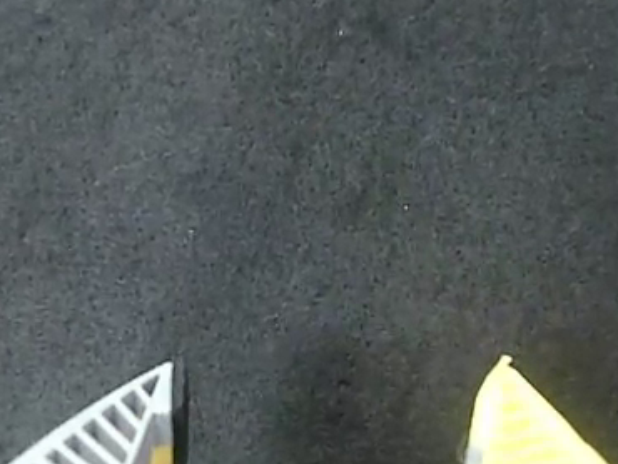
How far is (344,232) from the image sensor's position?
0.528 feet

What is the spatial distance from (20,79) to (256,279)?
70 mm

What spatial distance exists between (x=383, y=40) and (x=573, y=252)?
0.194 feet

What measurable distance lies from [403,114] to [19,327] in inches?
3.69

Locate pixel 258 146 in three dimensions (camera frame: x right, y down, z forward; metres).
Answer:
(-0.011, -0.019, 0.164)

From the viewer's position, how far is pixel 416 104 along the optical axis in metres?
0.17

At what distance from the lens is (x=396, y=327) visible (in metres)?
0.16

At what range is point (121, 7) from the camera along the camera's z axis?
0.558ft

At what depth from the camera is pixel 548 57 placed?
0.552 feet

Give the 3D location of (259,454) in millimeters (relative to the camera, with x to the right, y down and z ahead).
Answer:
(-10, 45, 152)

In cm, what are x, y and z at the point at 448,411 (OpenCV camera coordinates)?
(2.8, 3.6, 15.4)

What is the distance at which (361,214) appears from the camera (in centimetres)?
16.2

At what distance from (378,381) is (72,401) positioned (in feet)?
0.21

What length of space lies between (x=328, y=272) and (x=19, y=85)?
0.08 m

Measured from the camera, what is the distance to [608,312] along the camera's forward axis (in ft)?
0.52

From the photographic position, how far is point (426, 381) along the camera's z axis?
15.5 cm

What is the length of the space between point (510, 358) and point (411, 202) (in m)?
0.04

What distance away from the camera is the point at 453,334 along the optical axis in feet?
0.52
